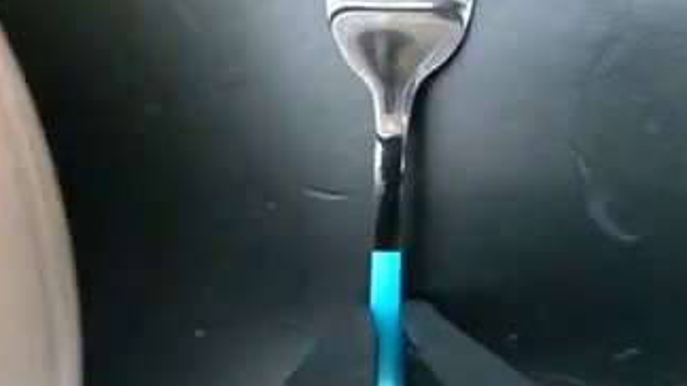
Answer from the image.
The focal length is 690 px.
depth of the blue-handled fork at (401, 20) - 0.10m
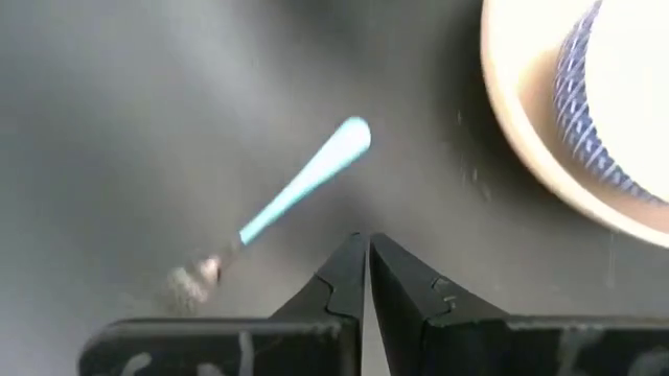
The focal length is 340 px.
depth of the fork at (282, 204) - 0.19m
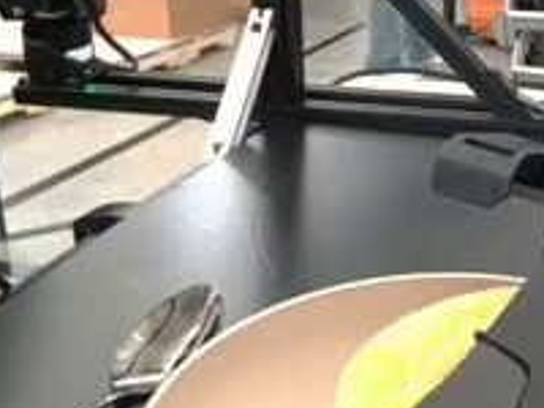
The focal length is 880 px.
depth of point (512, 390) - 0.06m
